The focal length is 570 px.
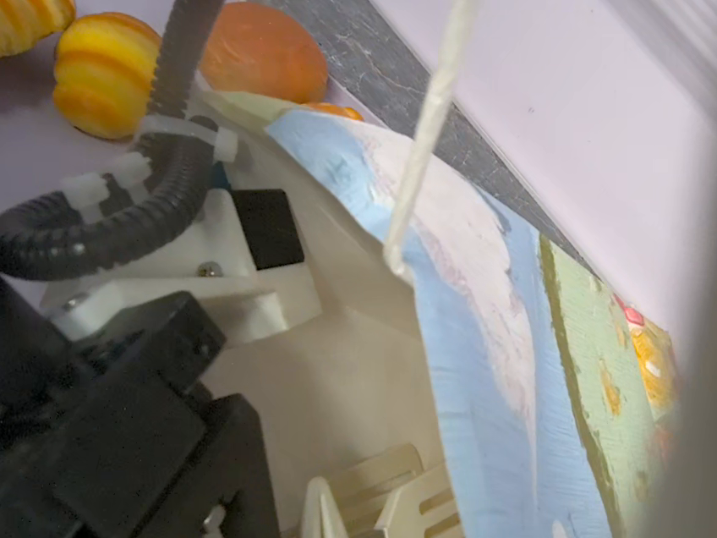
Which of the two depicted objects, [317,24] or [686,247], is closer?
[686,247]

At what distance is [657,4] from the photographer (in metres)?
0.47

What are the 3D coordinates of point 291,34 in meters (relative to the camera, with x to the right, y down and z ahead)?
(-0.043, -0.166, 0.485)

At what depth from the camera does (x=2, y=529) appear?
0.326 ft

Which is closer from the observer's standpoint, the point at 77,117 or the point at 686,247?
the point at 77,117

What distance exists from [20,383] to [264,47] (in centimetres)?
38.3

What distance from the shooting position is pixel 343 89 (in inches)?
21.92

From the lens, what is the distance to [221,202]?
0.567ft

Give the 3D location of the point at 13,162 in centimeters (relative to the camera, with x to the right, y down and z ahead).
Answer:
(-18.6, -5.2, 38.9)

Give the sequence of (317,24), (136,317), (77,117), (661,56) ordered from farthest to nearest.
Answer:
(317,24)
(661,56)
(77,117)
(136,317)

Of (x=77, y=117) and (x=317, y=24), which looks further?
(x=317, y=24)

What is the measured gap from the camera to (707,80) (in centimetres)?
45.0

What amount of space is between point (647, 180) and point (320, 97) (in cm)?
30.0

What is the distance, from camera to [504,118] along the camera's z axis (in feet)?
2.00

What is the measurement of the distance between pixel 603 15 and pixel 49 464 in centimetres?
54.6

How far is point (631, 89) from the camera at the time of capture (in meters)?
0.50

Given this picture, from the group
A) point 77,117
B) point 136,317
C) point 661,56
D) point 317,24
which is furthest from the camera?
point 317,24

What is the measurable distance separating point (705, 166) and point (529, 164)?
18.0 centimetres

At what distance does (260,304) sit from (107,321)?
46 millimetres

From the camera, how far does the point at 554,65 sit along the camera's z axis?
55.3 cm

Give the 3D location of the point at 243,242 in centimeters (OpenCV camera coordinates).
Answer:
(-3.0, -0.6, 17.5)

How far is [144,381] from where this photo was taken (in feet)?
0.39

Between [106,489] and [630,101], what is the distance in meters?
0.52
